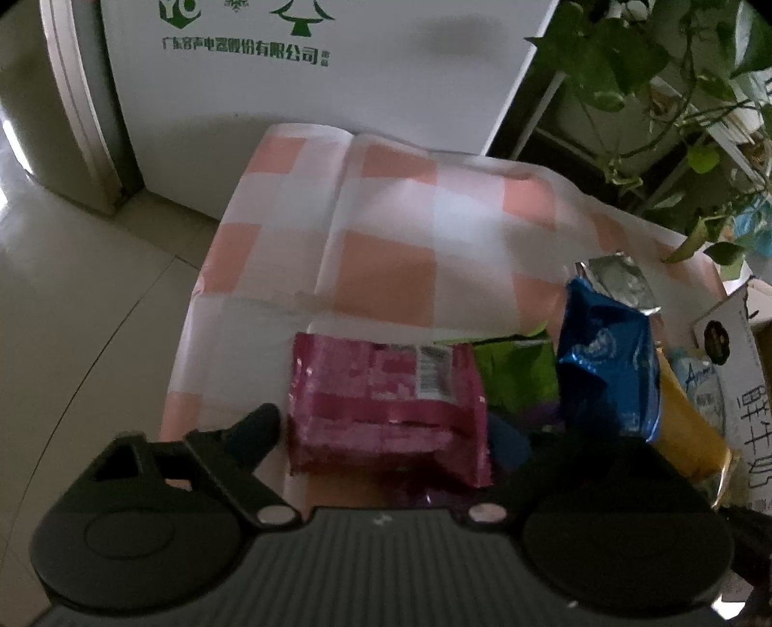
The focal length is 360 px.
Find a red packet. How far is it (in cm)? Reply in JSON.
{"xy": [374, 408], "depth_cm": 14.2}
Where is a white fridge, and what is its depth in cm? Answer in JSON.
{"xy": [205, 74], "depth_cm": 28.6}
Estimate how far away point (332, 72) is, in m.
0.255
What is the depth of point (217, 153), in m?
0.386
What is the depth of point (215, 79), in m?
0.288
